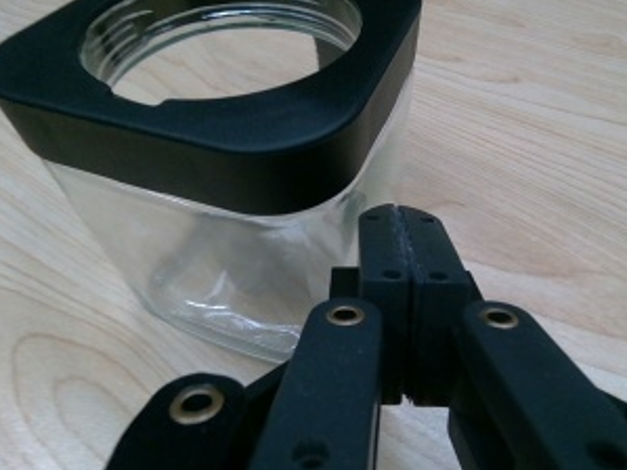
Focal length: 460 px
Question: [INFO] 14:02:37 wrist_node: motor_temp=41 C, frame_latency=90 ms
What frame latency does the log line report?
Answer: 90 ms

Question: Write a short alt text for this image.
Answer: Black gripper beside an open clear jar with a black rim on a pale wood-grain surface.

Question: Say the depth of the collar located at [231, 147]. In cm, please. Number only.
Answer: 8.7

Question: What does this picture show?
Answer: A black gripper is in front of an open, clear container with a black rim, standing on a light wood-grain surface.

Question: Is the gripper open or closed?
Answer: The gripper is closed, with its two fingers pressed together.

